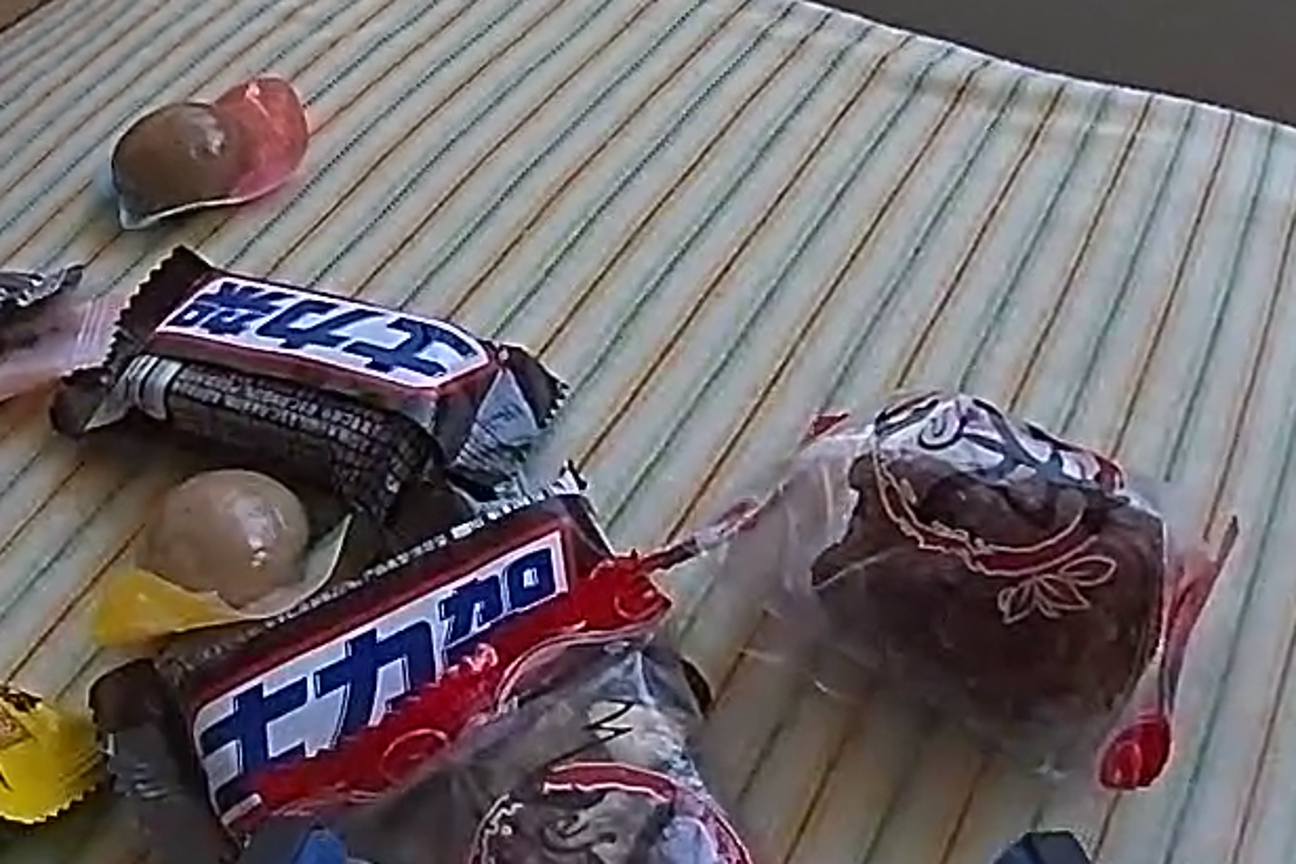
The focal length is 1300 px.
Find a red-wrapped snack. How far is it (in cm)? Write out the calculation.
Pixel: (945, 545)
Endpoints: (783, 475), (1183, 663)
Size in pixels = sqrt((1183 - 783)**2 + (663 - 475)**2) = 442 px
True size ~ 5.7 cm
Distance = focal length * true size / size in pixels = 1300 * 5.7 / 442 = 16.8 cm
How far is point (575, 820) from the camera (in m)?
0.134
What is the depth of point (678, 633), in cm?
18.4
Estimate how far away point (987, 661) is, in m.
0.156
